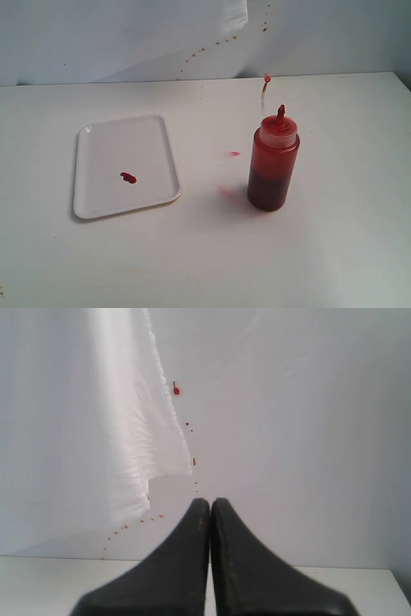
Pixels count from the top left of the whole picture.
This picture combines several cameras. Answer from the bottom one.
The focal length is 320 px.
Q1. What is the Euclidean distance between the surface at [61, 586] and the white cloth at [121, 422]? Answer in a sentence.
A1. The segment joining the surface at [61, 586] and the white cloth at [121, 422] has a length of 42.1 cm.

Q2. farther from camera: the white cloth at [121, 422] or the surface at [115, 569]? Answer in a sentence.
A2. In terms of distance to the camera, between the white cloth at [121, 422] and the surface at [115, 569] the larger belongs to the surface at [115, 569].

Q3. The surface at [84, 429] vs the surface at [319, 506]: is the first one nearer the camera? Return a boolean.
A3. true

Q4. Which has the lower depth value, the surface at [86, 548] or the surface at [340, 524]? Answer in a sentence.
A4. Checking the surface at [86, 548] against the surface at [340, 524], the one with less depth is the surface at [340, 524].

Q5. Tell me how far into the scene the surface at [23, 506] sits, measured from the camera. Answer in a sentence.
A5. Looking through the camera, the surface at [23, 506] is about 67.3 cm away.

